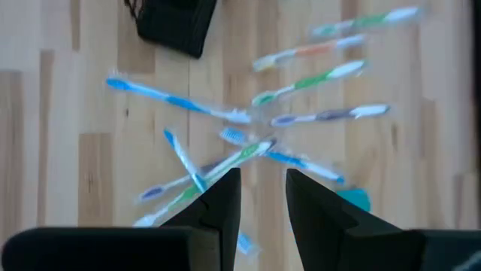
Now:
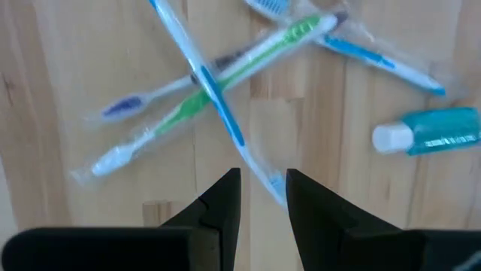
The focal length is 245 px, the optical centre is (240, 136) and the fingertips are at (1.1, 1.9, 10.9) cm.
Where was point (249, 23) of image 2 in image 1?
[223, 147]
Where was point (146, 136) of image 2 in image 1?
[163, 210]
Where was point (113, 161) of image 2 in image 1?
[142, 225]
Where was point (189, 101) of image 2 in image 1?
[187, 190]
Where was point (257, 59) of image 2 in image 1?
[227, 166]
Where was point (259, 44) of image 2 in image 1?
[228, 158]
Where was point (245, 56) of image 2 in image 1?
[220, 165]
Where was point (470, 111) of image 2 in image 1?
[361, 191]
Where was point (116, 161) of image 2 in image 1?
[145, 225]
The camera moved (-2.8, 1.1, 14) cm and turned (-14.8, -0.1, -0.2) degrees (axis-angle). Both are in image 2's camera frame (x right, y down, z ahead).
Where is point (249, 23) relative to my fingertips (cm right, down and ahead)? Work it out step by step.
Match in image 1: (223, 147)
Lens distortion: small
Corrected for the turn = (223, 147) rotated by (14.8, 0.1, 0.2) degrees = (223, 83)
Disparity in y = 83 − 23 = 60 px
Pixels from centre = 83 − 136 = -53 px
Depth = (focal length × move down − pixels from centre × move ahead) ÷ disparity = (245 × 1.1 − (-53) × 14) ÷ 60 = (269.5 − (-742)) ÷ 60 = 1011.5 ÷ 60 = 16.9 cm
Right of the camera = (x − centre x) × depth ÷ focal length = (249 − 240) × 16.9 ÷ 245 = 0.6 cm
Down from the camera = (y − centre y) × depth ÷ focal length = (23 − 136) × 16.9 ÷ 245 = -7.8 cm
Offset = (right, down, depth) − fingertips = (0.6, -7.8, 16.9) − (1.1, 1.9, 10.9) = (-0.5, -9.7, 6.0) cm
Would closing now pinch that exact spot? no
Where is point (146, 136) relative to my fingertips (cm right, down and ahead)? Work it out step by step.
Match in image 1: (163, 210)
Lens distortion: small
Corrected for the turn = (163, 210) rotated by (14.8, 0.1, 0.2) degrees = (167, 144)
Disparity in x = 167 − 146 = 21 px
Pixels from centre = 167 − 240 = -73 px
Depth = (focal length × move right − pixels from centre × move ahead) ÷ disparity = (245 × (-2.8) − (-73) × 14) ÷ 21 = (-686 − (-1022)) ÷ 21 = 336 ÷ 21 = 16.0 cm
Right of the camera = (x − centre x) × depth ÷ focal length = (146 − 240) × 16.0 ÷ 245 = -6.1 cm
Down from the camera = (y − centre y) × depth ÷ focal length = (136 − 136) × 16.0 ÷ 245 = 0.0 cm
Offset = (right, down, depth) − fingertips = (-6.1, 0.0, 16.0) − (1.1, 1.9, 10.9) = (-7.2, -1.9, 5.1) cm
Would closing now pinch that exact spot? no
